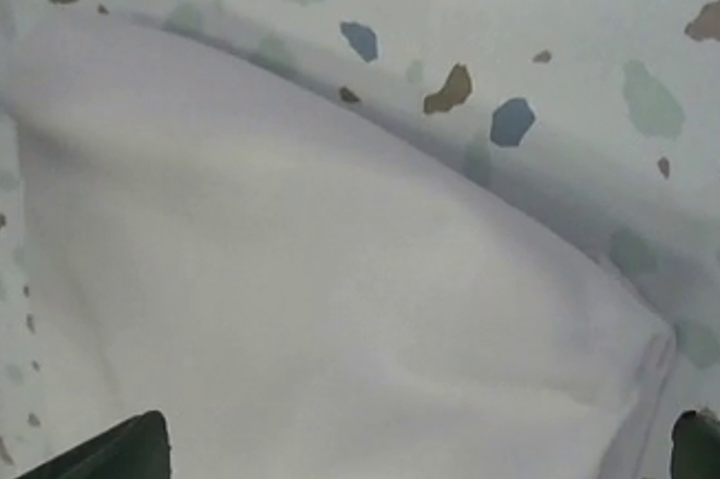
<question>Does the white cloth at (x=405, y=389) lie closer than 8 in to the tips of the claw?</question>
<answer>yes</answer>
